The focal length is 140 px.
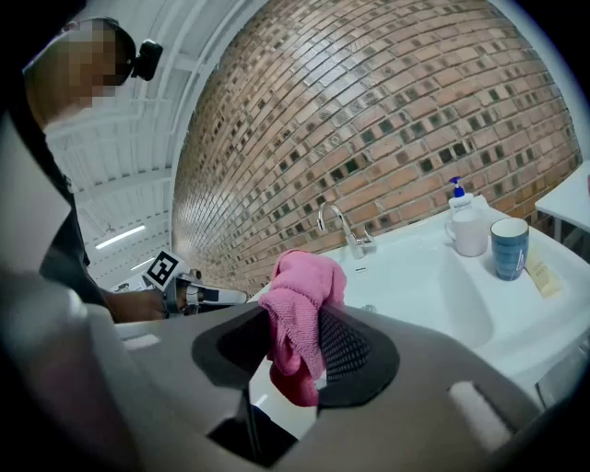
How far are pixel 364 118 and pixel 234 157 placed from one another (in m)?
0.771

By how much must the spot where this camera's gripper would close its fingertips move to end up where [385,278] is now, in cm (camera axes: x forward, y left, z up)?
(31.7, -31.5, -10.3)

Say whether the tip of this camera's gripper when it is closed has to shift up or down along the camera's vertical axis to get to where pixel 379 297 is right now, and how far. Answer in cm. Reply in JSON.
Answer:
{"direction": "down", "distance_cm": 17.2}

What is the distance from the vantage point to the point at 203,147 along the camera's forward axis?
3.181 feet

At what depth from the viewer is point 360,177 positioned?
18.95 inches

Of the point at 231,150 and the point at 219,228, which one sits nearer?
the point at 231,150

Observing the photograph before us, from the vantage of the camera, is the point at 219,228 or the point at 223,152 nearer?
the point at 223,152

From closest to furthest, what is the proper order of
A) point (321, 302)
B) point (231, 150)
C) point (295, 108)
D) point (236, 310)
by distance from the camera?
point (236, 310), point (321, 302), point (295, 108), point (231, 150)

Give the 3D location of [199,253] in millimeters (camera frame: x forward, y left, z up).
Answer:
(1986, 1574, -313)

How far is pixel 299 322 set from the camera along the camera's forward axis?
94mm

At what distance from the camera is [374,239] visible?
524 mm

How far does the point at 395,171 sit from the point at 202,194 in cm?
155.0

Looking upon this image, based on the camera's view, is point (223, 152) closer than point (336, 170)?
No

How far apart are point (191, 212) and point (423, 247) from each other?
7.300 feet

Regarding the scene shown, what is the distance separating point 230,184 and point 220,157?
0.228 metres

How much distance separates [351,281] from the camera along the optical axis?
1.676 feet

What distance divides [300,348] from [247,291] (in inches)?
60.29

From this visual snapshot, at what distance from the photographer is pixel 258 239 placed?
94.8cm

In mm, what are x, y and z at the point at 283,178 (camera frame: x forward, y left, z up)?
(667, 66, 277)

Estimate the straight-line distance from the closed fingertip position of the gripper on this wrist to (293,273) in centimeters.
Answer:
2.2

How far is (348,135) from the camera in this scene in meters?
0.445

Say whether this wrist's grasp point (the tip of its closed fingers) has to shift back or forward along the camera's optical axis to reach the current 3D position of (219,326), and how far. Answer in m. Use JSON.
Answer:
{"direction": "back", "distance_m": 0.047}

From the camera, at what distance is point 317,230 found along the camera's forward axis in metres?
0.670

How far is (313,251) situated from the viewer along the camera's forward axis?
727 millimetres

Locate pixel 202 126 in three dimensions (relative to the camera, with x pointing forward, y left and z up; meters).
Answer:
(0.888, 0.813, 0.923)

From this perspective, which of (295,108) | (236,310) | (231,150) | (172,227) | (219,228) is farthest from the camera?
(172,227)

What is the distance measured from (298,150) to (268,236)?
52.9 cm
